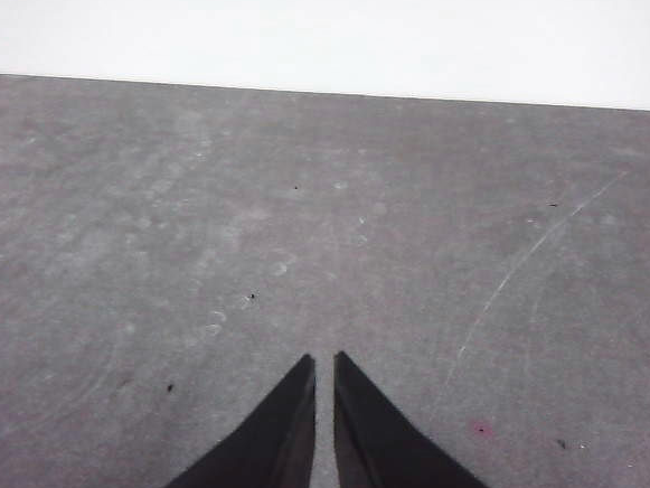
Given the spot at (208, 382) and the spot at (86, 274), the farther one from the lens is the spot at (86, 274).
Given the spot at (281, 140) and the spot at (170, 429), the farther one from the lens is the spot at (281, 140).
Given the spot at (592, 282) and the spot at (103, 381), the farther one from the lens is the spot at (592, 282).
